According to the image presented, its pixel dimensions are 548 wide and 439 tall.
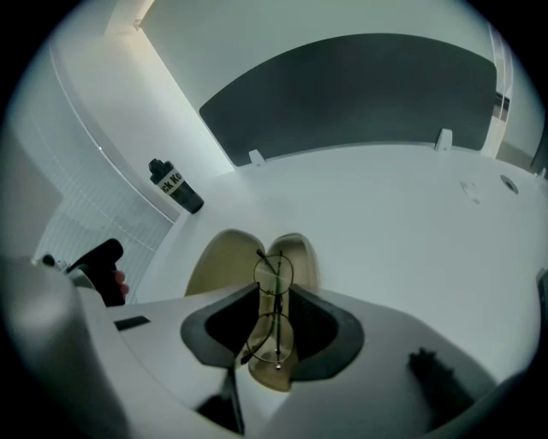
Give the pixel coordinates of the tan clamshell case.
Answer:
(216, 261)

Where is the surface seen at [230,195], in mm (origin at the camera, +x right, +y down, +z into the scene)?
(-132, -70, 371)

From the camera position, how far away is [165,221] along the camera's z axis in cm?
46.1

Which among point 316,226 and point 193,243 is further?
point 193,243

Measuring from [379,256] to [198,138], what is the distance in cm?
76.0

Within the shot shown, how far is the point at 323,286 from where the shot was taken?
0.452ft

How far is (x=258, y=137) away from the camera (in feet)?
1.097

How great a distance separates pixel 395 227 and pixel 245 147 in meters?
0.422

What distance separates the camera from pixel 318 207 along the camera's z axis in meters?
0.213

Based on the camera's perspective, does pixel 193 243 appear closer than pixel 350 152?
No

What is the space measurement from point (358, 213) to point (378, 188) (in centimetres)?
6.8

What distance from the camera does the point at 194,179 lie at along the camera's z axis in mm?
550

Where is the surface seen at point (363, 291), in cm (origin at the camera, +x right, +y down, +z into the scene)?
(9.7, 7.9, 11.5)

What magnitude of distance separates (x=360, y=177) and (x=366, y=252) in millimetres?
149

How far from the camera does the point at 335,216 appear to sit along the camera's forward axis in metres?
0.189

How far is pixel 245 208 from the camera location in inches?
11.73

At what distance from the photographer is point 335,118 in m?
0.236

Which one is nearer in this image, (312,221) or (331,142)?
(312,221)
